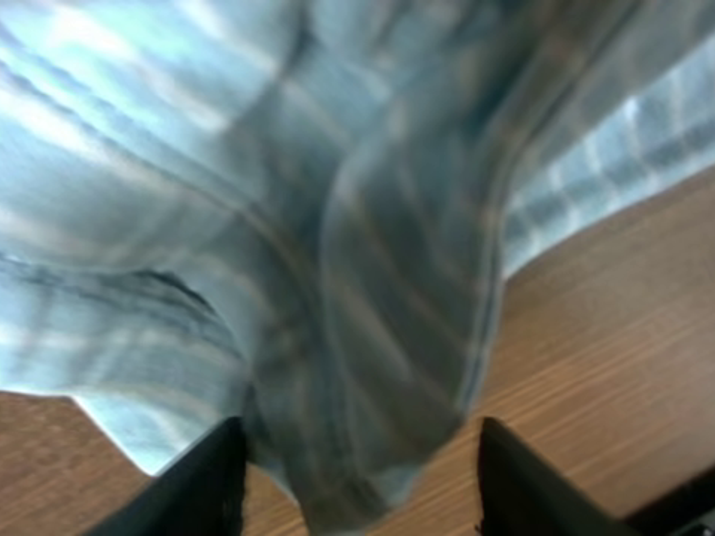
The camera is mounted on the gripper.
The striped cloth seen at column 240, row 188 sits 5.3 cm from the gripper's fingertips.
